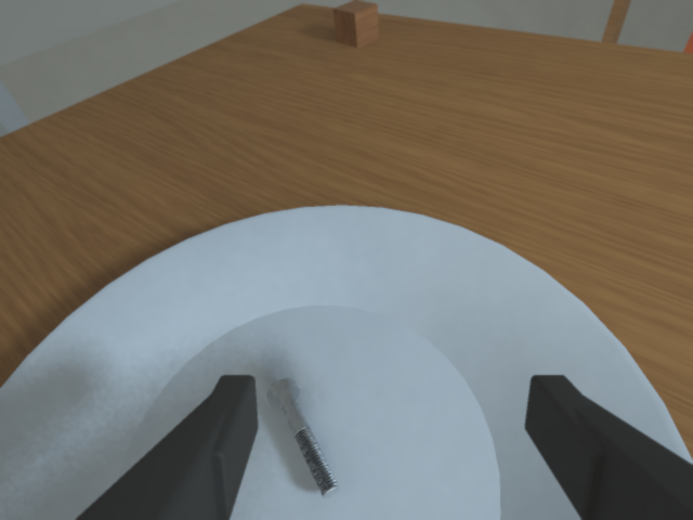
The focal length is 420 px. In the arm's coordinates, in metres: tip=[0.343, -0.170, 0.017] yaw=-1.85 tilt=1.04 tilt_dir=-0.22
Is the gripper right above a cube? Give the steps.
Cube: pixel (356, 23)
Spot straight below the gripper: (396, 478)
Error right in the image ≈ -0.003 m
Error up in the image ≈ 0.385 m
Image right, in the arm's axes = (cos(yaw), sin(yaw)) = (cos(-1.85), sin(-1.85)) = (-0.276, -0.961)
Image up, in the arm's axes = (-sin(yaw), cos(yaw)) = (0.961, -0.276)
Move = error right · image right + error up · image up = -0.003 · (-0.276, -0.961) + 0.385 · (0.961, -0.276) = (0.371, -0.103) m
Target = tip + move = (0.343, -0.170) + (0.371, -0.103) = (0.714, -0.273) m
Length of the move = √(0.371² + (-0.103)²) = 0.385 m
Lined up (within 0.02 m)? 0.385 ≥ 0.02, so no
